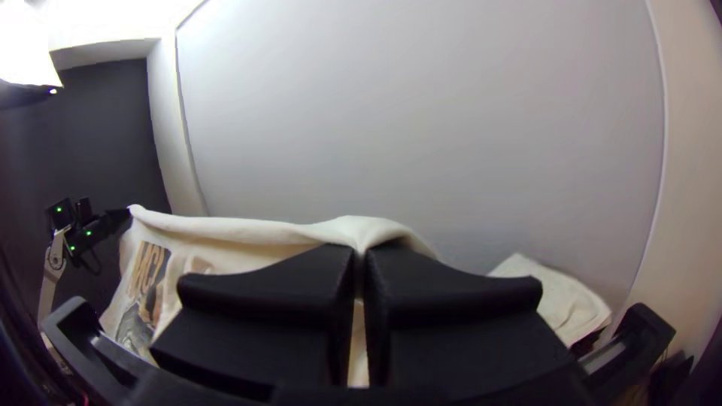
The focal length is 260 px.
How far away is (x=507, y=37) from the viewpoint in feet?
1.54

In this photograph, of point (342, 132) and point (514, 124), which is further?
point (342, 132)

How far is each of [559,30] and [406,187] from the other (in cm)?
58.5

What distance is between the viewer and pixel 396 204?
716 mm

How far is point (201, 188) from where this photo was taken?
1161 mm

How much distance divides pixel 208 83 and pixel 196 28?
31.4cm

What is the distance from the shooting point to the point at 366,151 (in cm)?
70.9

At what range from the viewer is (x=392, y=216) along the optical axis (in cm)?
73.3

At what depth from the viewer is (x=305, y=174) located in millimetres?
825

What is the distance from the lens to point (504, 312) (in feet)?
0.12

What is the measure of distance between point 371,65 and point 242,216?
2.782 ft

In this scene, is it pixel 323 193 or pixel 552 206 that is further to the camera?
pixel 323 193

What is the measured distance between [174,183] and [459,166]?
155.6cm

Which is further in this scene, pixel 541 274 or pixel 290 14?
pixel 290 14

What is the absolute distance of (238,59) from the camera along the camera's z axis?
0.82 m

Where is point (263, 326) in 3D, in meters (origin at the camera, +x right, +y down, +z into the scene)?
(-0.017, 0.027, 0.037)

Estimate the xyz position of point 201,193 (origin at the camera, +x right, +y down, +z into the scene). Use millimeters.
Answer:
(-851, 112, 1179)
